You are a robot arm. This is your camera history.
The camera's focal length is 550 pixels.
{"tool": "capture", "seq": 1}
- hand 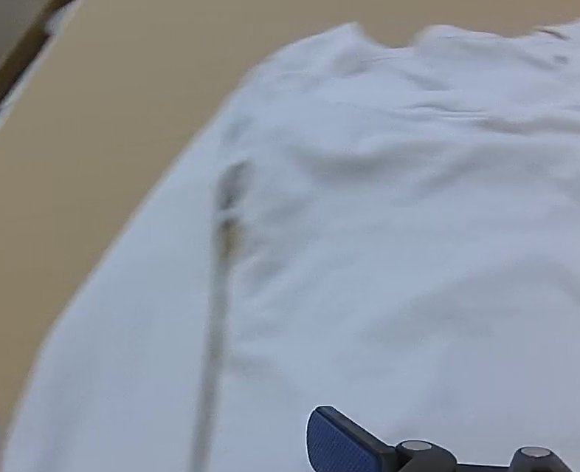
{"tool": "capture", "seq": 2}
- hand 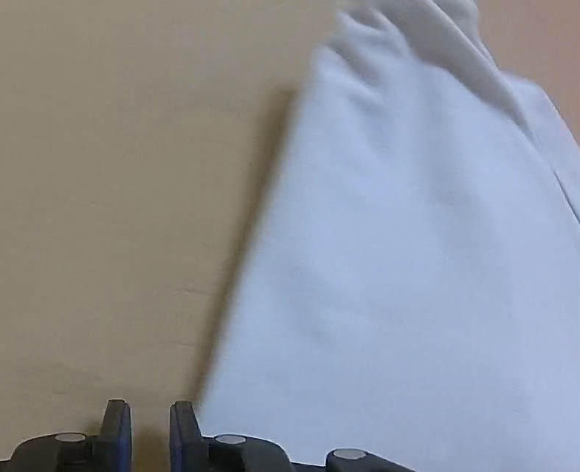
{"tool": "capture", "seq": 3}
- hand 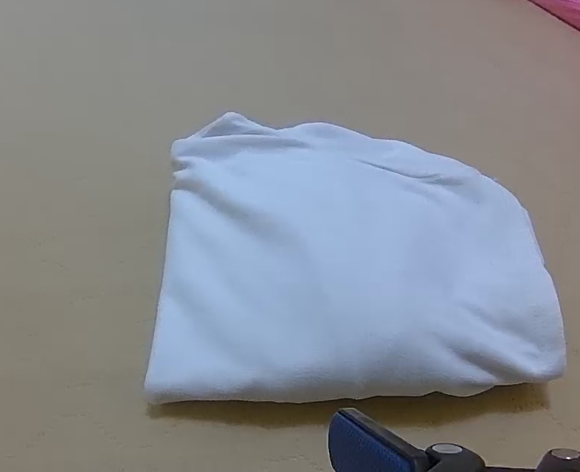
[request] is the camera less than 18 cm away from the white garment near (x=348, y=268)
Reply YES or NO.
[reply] NO.
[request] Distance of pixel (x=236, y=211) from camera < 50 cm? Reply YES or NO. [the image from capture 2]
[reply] YES.
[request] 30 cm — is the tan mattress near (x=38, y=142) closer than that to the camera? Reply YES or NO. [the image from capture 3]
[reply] NO.
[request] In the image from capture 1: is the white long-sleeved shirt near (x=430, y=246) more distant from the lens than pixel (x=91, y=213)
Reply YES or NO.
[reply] NO.
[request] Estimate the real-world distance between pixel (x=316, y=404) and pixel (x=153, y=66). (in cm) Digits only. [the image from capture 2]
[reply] 15.8
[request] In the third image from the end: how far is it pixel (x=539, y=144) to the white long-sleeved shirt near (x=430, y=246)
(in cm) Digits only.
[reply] 13.6
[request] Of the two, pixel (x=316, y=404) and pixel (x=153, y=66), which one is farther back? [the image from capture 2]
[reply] pixel (x=153, y=66)
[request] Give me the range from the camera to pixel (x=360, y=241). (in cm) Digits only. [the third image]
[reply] 32.2
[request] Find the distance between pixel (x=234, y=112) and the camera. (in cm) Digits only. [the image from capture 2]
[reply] 24.0
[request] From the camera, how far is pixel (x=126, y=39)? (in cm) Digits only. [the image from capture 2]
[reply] 23.4
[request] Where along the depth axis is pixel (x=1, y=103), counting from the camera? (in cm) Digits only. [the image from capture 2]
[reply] 18.8
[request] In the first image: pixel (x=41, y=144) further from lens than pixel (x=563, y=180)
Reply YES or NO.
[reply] YES.
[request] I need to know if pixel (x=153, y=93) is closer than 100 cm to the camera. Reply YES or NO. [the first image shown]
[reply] YES.
